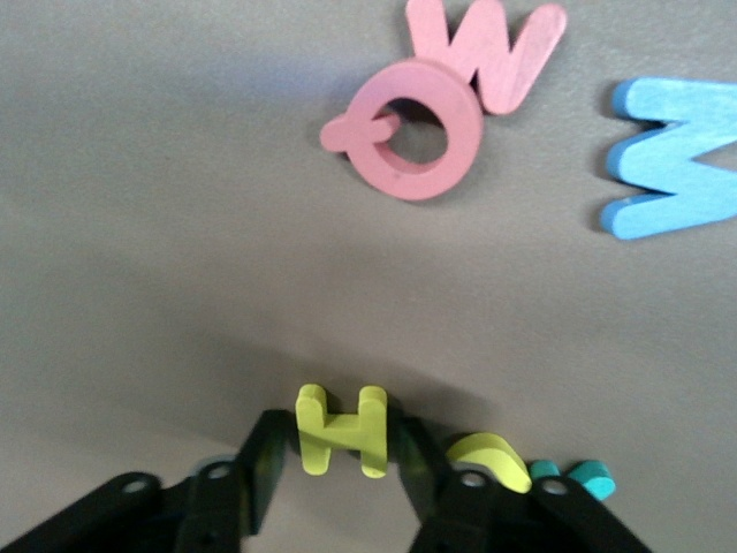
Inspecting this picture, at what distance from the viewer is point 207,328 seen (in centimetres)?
14.3

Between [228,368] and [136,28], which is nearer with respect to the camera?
[136,28]

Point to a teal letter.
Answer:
(576, 475)

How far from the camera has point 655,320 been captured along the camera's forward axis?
0.425 feet

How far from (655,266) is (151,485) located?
0.145 meters

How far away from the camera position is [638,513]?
0.156 m

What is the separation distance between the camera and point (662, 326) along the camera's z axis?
0.427 ft

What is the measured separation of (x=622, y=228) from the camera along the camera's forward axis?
113mm

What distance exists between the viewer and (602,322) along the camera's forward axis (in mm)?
131

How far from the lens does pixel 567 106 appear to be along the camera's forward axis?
0.111 m

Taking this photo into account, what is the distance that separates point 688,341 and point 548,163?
0.070 meters

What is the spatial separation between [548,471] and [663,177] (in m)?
0.098

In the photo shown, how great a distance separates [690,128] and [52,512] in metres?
0.256

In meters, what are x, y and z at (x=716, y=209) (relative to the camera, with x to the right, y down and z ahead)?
(0.085, -0.018, 0.109)

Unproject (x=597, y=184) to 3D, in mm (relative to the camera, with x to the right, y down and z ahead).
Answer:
(59, -25, 117)

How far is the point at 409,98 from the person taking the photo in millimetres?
113

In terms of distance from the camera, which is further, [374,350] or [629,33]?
[374,350]

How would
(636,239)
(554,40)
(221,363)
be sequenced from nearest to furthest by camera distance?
(554,40) < (636,239) < (221,363)
